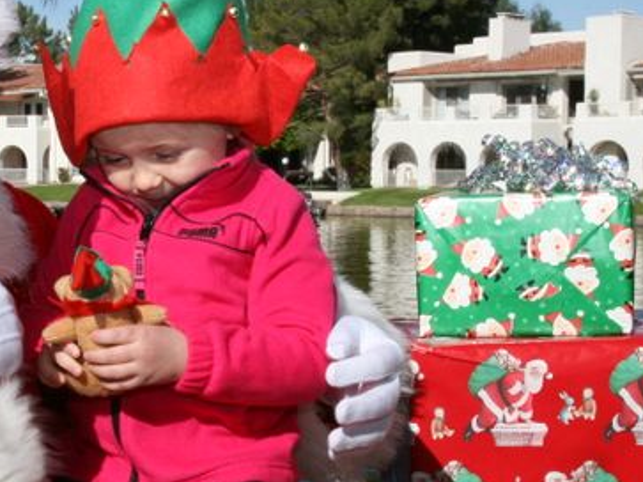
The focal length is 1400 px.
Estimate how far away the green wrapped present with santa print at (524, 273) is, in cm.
235.4
